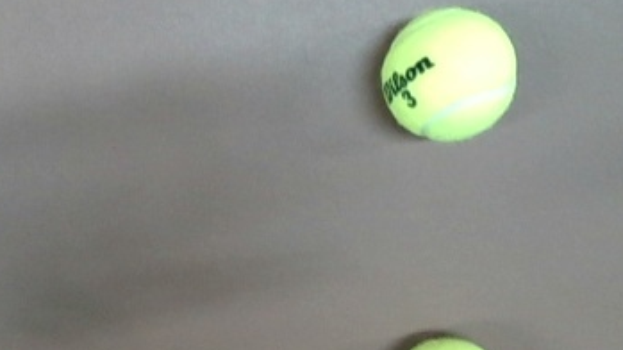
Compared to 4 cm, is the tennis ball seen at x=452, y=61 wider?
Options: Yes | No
Yes
